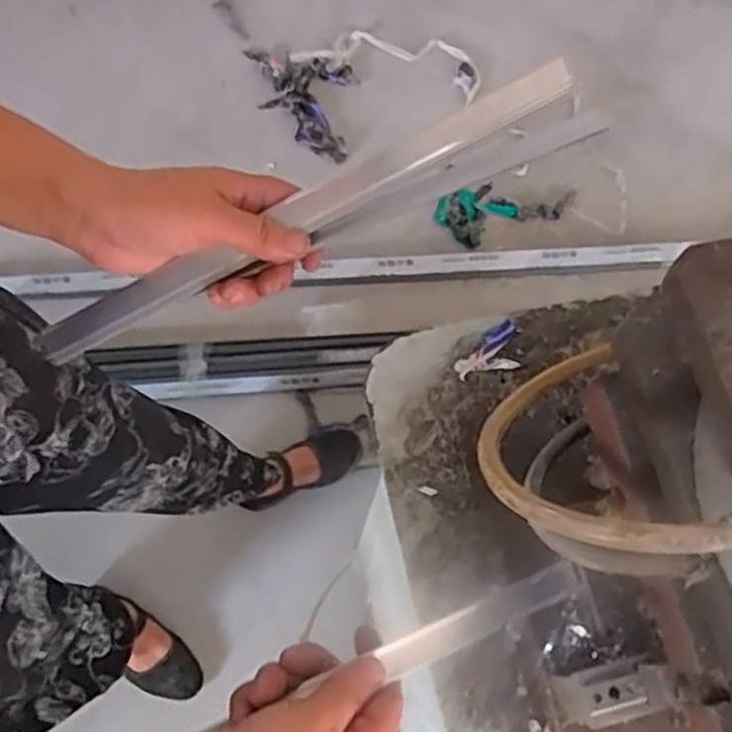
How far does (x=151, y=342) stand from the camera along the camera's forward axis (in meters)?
1.458

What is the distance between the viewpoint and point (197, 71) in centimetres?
182.7

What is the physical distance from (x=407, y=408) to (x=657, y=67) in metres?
1.626

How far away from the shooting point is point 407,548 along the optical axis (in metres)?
0.521

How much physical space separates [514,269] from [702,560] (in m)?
1.285

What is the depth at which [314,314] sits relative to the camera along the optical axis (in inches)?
59.34

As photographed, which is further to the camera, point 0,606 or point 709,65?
point 709,65

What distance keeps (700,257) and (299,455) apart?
1.076 m

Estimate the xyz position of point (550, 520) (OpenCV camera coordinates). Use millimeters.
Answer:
(72, 60, 291)

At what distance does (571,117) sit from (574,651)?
312 mm

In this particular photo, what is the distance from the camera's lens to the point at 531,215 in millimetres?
1648

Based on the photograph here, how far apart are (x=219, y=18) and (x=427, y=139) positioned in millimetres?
1665

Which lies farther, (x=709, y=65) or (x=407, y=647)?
(x=709, y=65)

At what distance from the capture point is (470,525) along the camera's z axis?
1.723 feet

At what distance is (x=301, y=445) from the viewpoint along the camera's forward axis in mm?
1352

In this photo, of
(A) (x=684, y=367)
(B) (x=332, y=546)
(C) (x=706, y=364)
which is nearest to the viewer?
(C) (x=706, y=364)

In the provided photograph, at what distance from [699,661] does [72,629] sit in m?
0.844

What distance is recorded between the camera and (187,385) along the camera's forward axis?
138.6 cm

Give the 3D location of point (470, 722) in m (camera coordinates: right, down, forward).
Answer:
(0.067, 0.229, 0.480)

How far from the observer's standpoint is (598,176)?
1.743 metres

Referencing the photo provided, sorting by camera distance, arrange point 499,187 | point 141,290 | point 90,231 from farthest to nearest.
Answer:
point 499,187, point 141,290, point 90,231

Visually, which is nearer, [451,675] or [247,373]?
[451,675]

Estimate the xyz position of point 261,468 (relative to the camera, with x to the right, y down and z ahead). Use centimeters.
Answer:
(-17.7, 17.4, 126.5)
